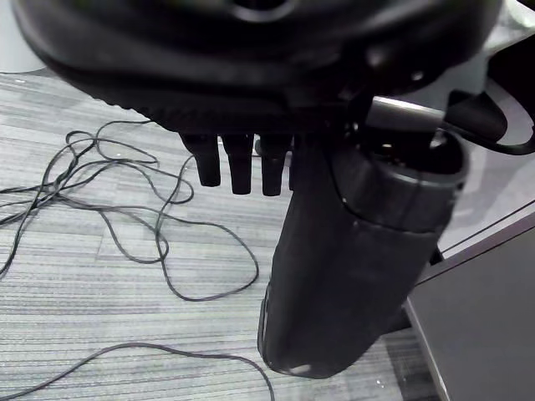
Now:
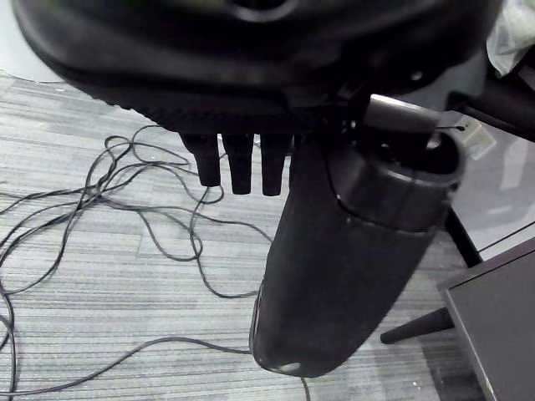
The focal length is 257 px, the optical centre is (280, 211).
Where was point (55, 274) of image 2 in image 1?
[5, 277]
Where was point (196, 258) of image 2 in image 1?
[161, 260]
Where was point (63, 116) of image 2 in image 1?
[22, 109]
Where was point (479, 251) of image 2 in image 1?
[442, 252]
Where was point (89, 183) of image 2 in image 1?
[47, 180]
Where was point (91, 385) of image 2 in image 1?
[42, 395]
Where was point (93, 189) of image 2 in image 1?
[50, 186]
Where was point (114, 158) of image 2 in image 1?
[76, 154]
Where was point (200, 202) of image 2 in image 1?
[167, 202]
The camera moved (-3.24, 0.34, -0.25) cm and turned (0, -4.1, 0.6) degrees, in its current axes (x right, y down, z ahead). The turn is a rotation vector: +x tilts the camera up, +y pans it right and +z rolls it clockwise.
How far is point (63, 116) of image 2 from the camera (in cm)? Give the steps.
Same point in image 1: (22, 109)
Lens distortion: small
Without the rotation = (22, 109) rotated by (0, 4.1, -0.6) degrees = (56, 118)
Parallax in x = 56 − 63 = -7 px, too small to triangulate
Depth by eye ≈ 87.4 cm
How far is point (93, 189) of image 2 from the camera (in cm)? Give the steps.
Same point in image 1: (50, 186)
Lens distortion: small
Without the rotation = (50, 186) rotated by (0, 4.1, -0.6) degrees = (81, 190)
Parallax in x = 81 − 93 = -12 px
Pixels from centre = 81 − 280 = -199 px
Depth = (focal length × move right − pixels from centre × move ahead) / parallax = (257 × (-3.24) − (-199) × (-0.25)) / (-12) = (-832.68 − 49.75) / (-12) = -882.43 / (-12) = 73.5 cm
